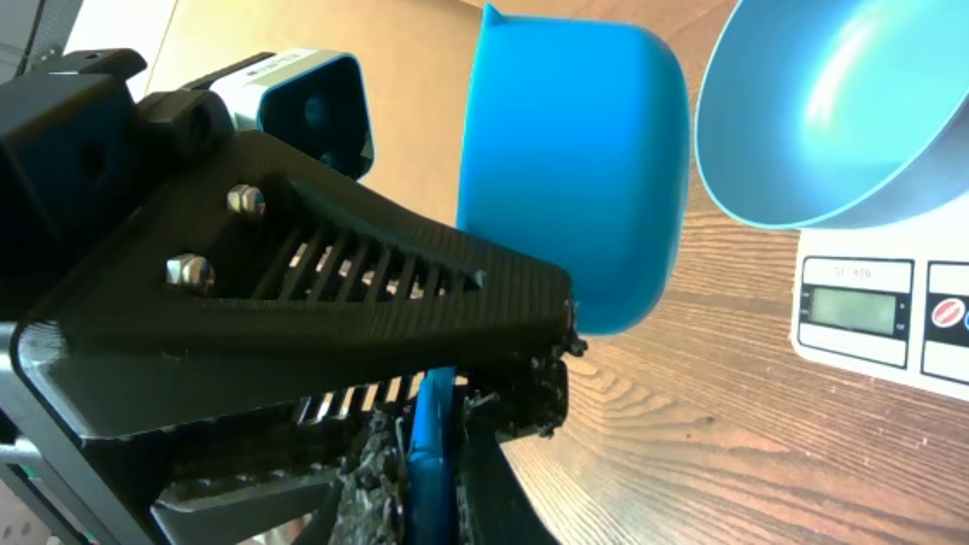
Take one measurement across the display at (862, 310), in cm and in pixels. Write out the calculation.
Actual size: about 4.3 cm
Edge pixels: (812, 304), (893, 315)
Apparent size = sqrt((893 - 812)^2 + (315 - 304)^2) = 82 px
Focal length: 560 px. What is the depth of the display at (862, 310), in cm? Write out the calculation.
Distance from the camera = focal length * actual size / apparent size = 560 * 4.3 / 82 = 29.4 cm
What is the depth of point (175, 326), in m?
0.074
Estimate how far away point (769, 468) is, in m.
0.353
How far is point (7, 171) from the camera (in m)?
0.079
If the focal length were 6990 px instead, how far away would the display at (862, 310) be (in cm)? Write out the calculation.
Distance from the camera = focal length * actual size / apparent size = 6990 * 4.3 / 82 = 366.5 cm
